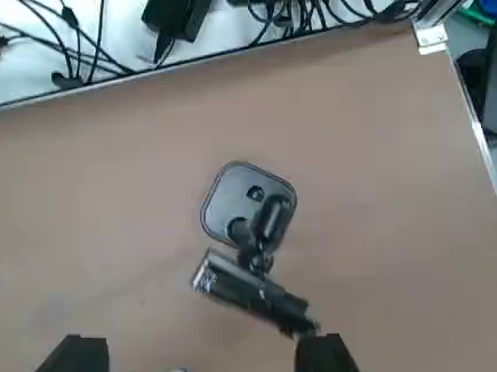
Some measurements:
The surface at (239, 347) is 0 millimeters above the tabletop.
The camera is 657 millimeters above the tabletop.
